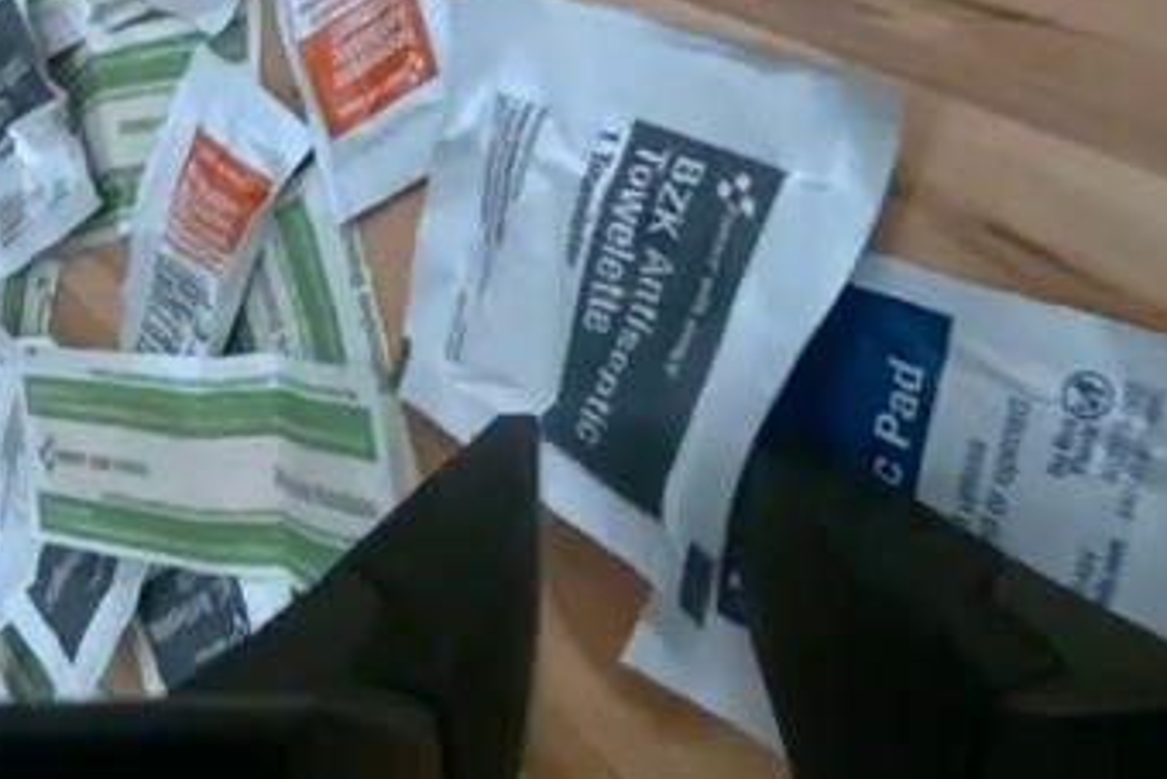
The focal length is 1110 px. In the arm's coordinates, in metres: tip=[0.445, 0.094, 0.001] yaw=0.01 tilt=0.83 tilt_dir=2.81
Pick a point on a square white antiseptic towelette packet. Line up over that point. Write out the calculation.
Square white antiseptic towelette packet: at (636, 265)
Spot straight below the gripper: (686, 441)
Offset right in the picture ≈ -0.008 m
Offset up in the picture ≈ 0.018 m
Picture right, in the arm's axes = (cos(yaw), sin(yaw)) = (cos(0.01), sin(0.01)) = (1.000, 0.010)
Picture up, in the arm's axes = (-sin(yaw), cos(yaw)) = (-0.010, 1.000)
Move = offset right · picture right + offset up · picture up = -0.008 · (1.000, 0.010) + 0.018 · (-0.010, 1.000) = (-0.008, 0.018) m
Target = tip + move = (0.445, 0.094) + (-0.008, 0.018) = (0.437, 0.112) m
Distance to move = √((-0.008)² + 0.018²) = 0.01970 m
Lined up already (within 0.02 m)? 0.01970 < 0.02, so yes
